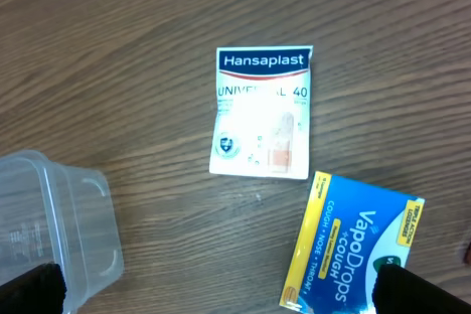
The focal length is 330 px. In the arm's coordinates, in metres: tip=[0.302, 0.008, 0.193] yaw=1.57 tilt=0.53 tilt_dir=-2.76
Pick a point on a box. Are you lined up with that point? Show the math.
Box: at (361, 217)
Where the gripper would land: (263, 214)
Offset right in the picture ≈ 0.076 m
Offset up in the picture ≈ 0.002 m
Picture right, in the arm's axes = (cos(yaw), sin(yaw)) = (cos(1.57), sin(1.57)) = (0.001, 1.000)
Picture up, in the arm's axes = (-sin(yaw), cos(yaw)) = (-1.000, 0.001)
Move = offset right × picture right + offset up × picture up = 0.076 × (0.001, 1.000) + 0.002 × (-1.000, 0.001) = (-0.002, 0.076) m
New position = tip + move = (0.302, 0.008) + (-0.002, 0.076) = (0.300, 0.084) m
Distance to move = √((-0.002)² + 0.076²) = 0.076 m
Lined up (within 0.02 m)? 0.076 ≥ 0.02, so no
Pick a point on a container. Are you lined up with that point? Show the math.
Container: at (14, 213)
Where the gripper would land: (263, 214)
Offset right in the picture ≈ -0.270 m
Offset up in the picture ≈ -0.007 m
Picture right, in the arm's axes = (cos(yaw), sin(yaw)) = (cos(1.57), sin(1.57)) = (0.001, 1.000)
Picture up, in the arm's axes = (-sin(yaw), cos(yaw)) = (-1.000, 0.001)
Move = offset right × picture right + offset up × picture up = -0.270 × (0.001, 1.000) + (-0.007) × (-1.000, 0.001) = (0.007, -0.270) m
New position = tip + move = (0.302, 0.008) + (0.007, -0.270) = (0.309, -0.262) m
Distance to move = √(0.007² + (-0.270)²) = 0.270 m
Lined up (within 0.02 m)? 0.270 ≥ 0.02, so no
